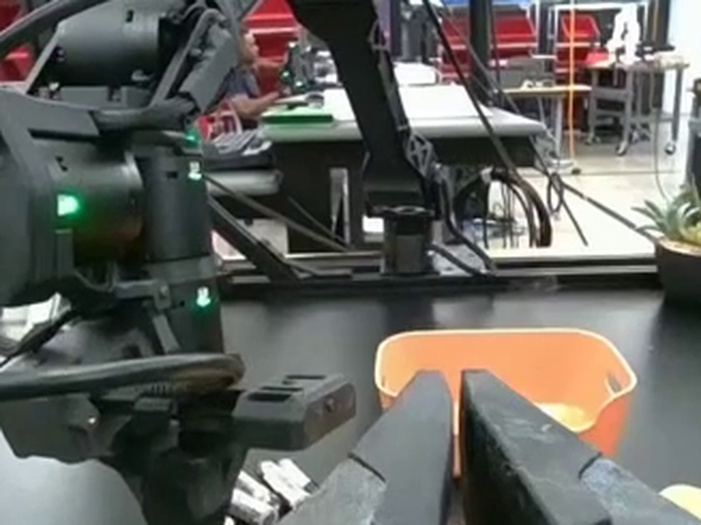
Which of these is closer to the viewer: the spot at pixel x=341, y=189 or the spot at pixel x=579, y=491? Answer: the spot at pixel x=579, y=491
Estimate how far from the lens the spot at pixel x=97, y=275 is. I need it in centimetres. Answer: 28.5 cm
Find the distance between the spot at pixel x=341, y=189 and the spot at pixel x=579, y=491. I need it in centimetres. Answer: 124.4 cm
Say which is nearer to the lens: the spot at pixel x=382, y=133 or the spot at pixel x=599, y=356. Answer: the spot at pixel x=599, y=356
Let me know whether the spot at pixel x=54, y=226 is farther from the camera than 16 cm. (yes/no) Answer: yes
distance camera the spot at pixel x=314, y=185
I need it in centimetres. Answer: 129.1 cm
